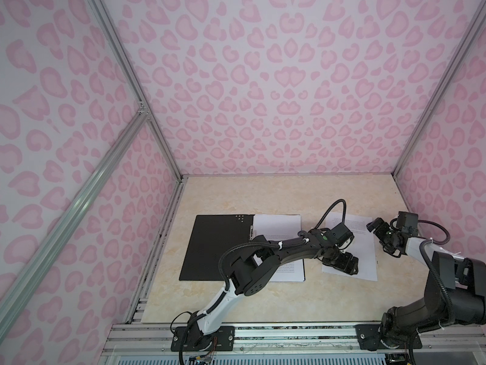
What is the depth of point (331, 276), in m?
0.881
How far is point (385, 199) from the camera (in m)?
1.135
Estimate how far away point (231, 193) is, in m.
1.162
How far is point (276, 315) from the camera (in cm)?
80.5
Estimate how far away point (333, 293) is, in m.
0.843
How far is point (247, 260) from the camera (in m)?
0.569
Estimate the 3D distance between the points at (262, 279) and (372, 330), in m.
0.489
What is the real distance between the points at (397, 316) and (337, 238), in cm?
26.8
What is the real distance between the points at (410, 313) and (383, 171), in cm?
84.7
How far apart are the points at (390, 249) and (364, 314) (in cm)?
25.3
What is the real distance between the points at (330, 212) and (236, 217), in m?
0.474
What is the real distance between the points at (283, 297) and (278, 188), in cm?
53.3
